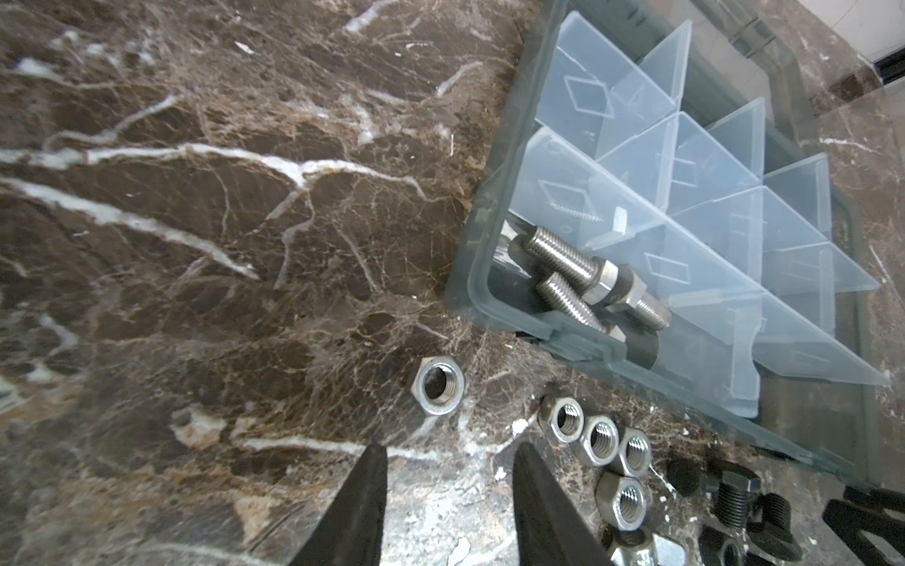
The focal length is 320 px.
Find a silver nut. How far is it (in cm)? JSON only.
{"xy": [561, 415], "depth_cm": 17.5}
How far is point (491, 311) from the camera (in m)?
0.118
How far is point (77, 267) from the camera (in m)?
0.111
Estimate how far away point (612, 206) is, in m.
0.153
